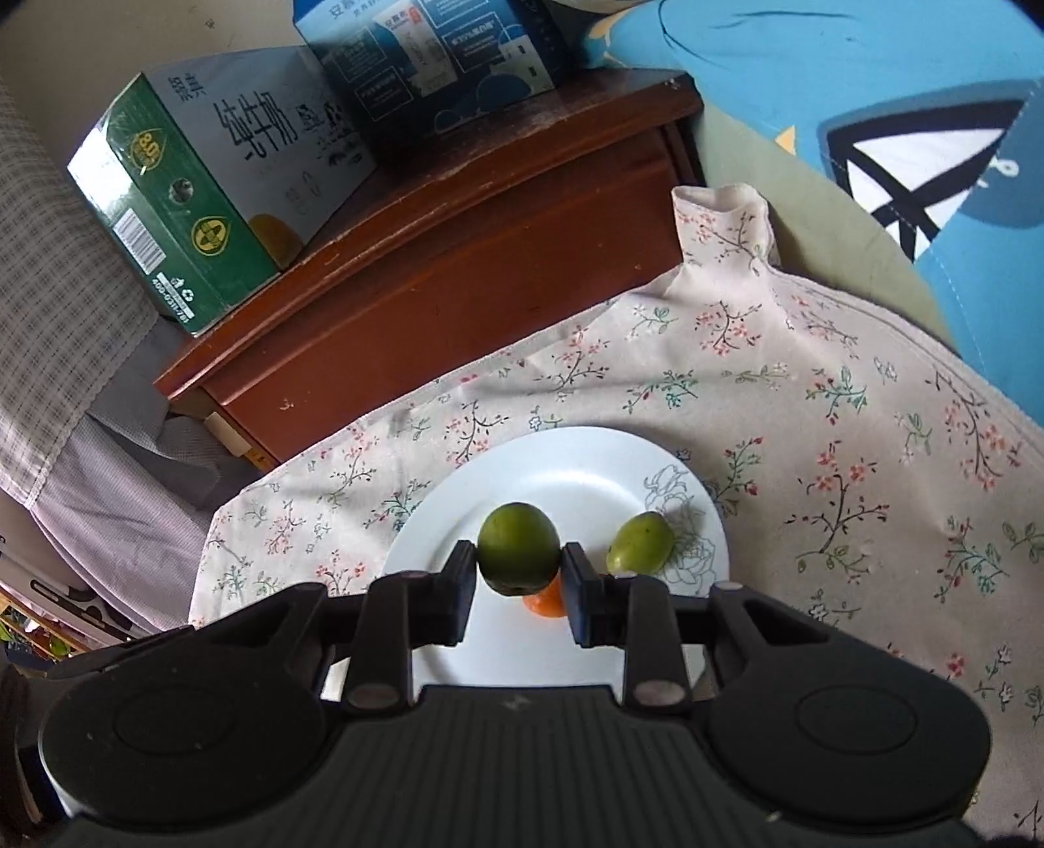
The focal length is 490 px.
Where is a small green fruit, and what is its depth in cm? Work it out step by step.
Position in the image: (638, 550)
Edges: (611, 543), (675, 542)
Apparent size = sqrt((675 - 611)^2 + (543 - 542)^2) = 64 px
Actual size: about 3.0 cm
Distance from the camera = focal length * actual size / apparent size = 490 * 3.0 / 64 = 23.0 cm
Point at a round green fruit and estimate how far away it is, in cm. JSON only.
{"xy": [519, 548], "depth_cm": 13.5}
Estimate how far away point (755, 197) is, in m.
0.242
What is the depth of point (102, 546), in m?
0.493
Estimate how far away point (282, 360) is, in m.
0.362
